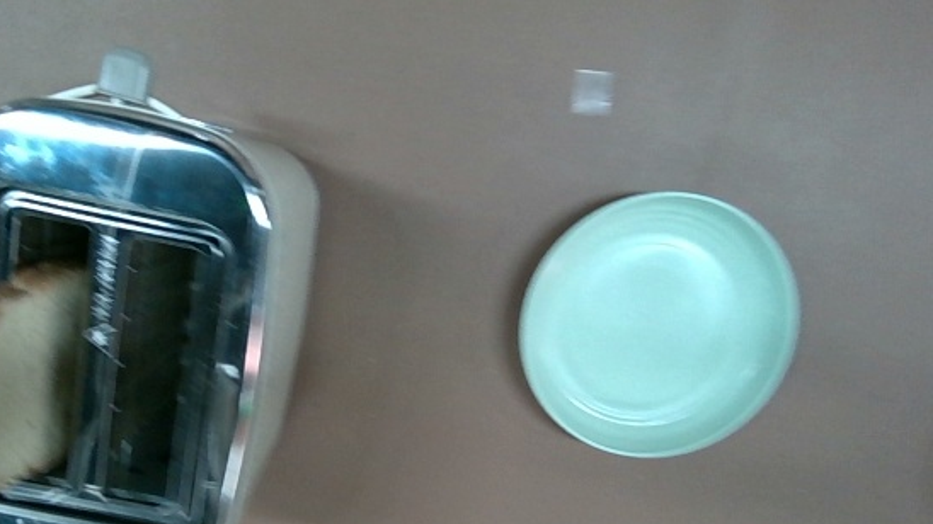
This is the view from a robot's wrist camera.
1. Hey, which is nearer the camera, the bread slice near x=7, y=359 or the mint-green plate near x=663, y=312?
The bread slice.
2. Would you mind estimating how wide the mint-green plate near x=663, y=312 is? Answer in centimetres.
Roughly 20.4 centimetres.
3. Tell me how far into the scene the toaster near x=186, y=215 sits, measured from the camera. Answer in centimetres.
Roughly 30.2 centimetres.
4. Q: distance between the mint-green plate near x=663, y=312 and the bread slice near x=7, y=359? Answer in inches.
Roughly 16.7 inches.
